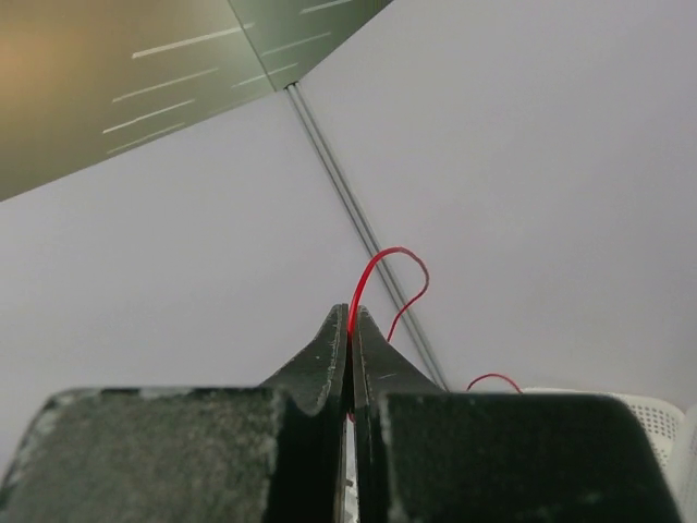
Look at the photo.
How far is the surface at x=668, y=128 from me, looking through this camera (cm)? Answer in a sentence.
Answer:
The surface at x=668, y=128 sits 55.8 cm from the camera.
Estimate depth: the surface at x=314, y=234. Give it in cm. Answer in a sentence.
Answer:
From where the picture was taken, the surface at x=314, y=234 is about 102.8 cm away.
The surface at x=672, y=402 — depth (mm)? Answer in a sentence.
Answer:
The surface at x=672, y=402 is at a depth of 768 mm.
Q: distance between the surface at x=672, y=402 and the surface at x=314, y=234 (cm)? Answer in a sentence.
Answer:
The Euclidean distance from the surface at x=672, y=402 to the surface at x=314, y=234 measures 79.4 cm.
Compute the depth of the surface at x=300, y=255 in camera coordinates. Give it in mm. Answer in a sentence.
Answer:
Seen from the camera, the surface at x=300, y=255 lies at a depth of 1002 mm.
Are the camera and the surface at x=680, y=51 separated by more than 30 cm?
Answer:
yes
